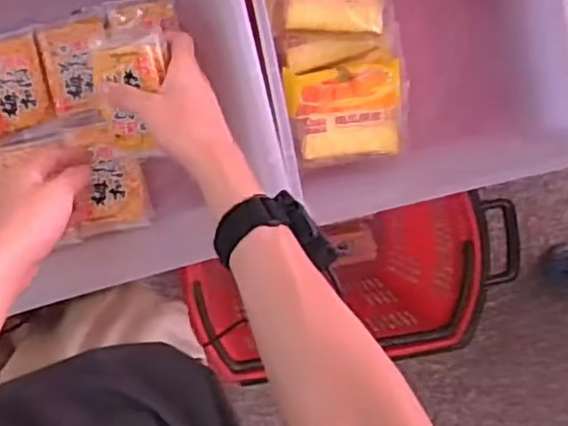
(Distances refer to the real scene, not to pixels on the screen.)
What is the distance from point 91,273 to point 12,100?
19.2 cm

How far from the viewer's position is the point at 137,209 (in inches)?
26.37

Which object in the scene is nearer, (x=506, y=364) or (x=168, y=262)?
(x=168, y=262)

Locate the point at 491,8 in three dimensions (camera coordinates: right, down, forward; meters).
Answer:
(0.209, -0.210, 0.687)

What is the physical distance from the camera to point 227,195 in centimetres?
50.3

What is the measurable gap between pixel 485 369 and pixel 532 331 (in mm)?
147

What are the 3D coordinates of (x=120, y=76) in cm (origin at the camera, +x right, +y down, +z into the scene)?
(-14.4, -12.0, 56.5)

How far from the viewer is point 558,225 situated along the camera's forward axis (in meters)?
1.650

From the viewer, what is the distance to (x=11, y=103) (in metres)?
0.636

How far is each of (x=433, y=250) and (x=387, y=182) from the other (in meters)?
0.632

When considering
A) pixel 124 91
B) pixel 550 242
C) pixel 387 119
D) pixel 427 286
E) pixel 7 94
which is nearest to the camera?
pixel 124 91

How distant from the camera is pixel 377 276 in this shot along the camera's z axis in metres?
1.468

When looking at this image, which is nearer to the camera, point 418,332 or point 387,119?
point 387,119

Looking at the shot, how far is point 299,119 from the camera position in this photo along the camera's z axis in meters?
0.672

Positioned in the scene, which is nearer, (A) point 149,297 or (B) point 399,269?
(A) point 149,297

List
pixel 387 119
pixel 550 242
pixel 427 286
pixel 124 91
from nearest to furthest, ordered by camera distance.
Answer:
pixel 124 91 < pixel 387 119 < pixel 427 286 < pixel 550 242

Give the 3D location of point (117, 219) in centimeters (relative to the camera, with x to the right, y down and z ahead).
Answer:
(-16.8, 0.6, 65.6)

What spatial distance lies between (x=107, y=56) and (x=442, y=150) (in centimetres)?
36.8

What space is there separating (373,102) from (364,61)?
2.03 inches

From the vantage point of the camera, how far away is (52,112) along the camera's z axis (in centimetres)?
65.4

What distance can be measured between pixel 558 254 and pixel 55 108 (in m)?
1.385

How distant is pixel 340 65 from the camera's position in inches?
27.20

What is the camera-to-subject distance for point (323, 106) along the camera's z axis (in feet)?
2.207
